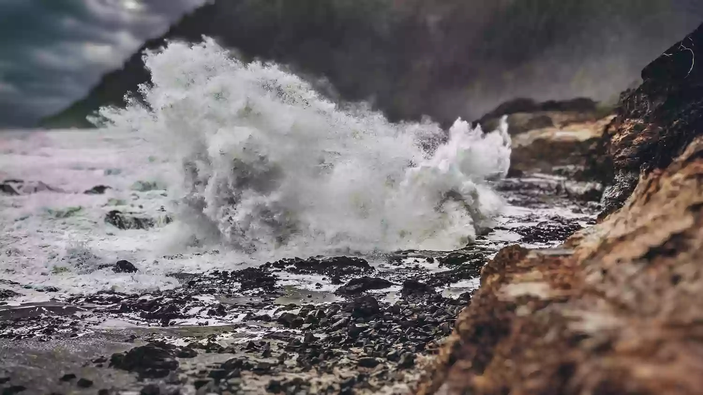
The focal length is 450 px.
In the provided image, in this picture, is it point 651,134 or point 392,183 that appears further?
point 392,183

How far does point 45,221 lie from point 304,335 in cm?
727

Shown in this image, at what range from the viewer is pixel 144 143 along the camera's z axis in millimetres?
9969

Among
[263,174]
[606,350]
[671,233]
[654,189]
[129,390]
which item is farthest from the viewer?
[263,174]

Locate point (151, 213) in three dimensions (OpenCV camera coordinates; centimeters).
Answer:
(-391, 32, 888)

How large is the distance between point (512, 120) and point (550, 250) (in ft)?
58.9

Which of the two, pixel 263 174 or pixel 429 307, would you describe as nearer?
pixel 429 307

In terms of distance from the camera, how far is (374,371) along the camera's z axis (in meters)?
2.62

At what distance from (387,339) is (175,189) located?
556 cm

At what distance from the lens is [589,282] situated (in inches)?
68.9

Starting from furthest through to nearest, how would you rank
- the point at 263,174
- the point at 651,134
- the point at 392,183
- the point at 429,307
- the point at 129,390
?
the point at 392,183 > the point at 263,174 > the point at 651,134 > the point at 429,307 > the point at 129,390

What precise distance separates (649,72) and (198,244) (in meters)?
6.32

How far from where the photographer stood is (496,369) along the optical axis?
5.87ft

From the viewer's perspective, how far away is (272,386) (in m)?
2.47

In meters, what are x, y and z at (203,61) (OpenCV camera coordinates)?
(-2.46, -2.26, 7.56)

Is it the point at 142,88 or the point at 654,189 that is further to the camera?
the point at 142,88

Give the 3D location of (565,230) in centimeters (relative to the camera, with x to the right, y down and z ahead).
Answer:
(384, 58, 816)

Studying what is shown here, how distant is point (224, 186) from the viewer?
7117 millimetres

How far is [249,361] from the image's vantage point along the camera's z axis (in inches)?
112

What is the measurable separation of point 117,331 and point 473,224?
6.15 meters

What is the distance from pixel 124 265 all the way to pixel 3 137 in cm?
457

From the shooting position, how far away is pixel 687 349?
1.17 metres

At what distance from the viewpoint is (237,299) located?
4531 millimetres
